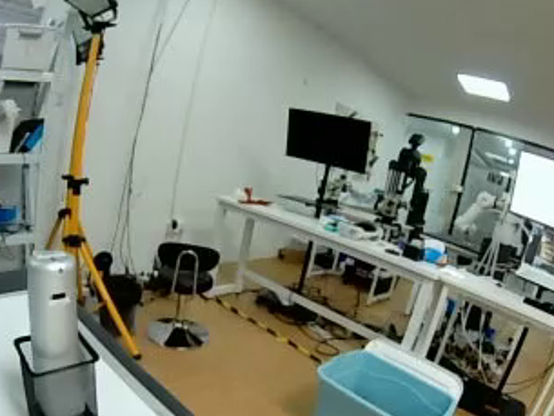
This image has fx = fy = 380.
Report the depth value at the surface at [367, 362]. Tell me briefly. The camera sees the surface at [367, 362] at a depth of 157.9 centimetres.
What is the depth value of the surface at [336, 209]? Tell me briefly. The surface at [336, 209] is at a depth of 307.8 centimetres.
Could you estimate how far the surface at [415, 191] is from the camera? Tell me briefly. The range from the camera to the surface at [415, 191] is 392.1 centimetres.
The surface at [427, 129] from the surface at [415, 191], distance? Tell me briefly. The distance from the surface at [427, 129] to the surface at [415, 191] is 225.7 centimetres.
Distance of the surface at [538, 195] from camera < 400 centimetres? yes
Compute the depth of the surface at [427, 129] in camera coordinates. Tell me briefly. In camera coordinates, the surface at [427, 129] has a depth of 568.0 centimetres.
